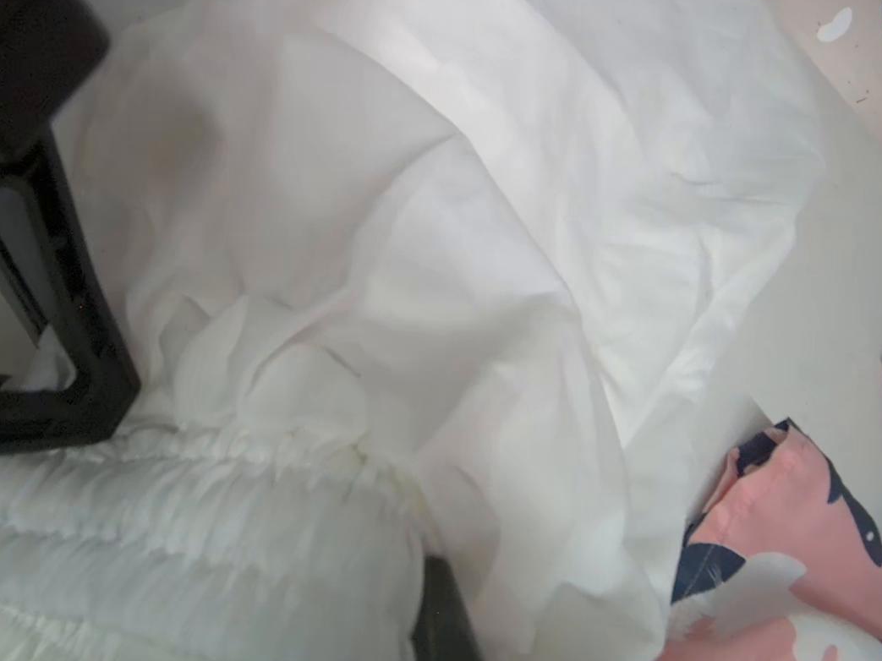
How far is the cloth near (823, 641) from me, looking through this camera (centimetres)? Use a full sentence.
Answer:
Seen from the camera, the cloth near (823, 641) lies at a depth of 21.7 centimetres.
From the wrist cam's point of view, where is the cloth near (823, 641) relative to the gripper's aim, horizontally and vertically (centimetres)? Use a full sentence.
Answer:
The in-plane displacement between the gripper axis and the cloth near (823, 641) amounts to 16.3 centimetres to the right and 13.0 centimetres down.
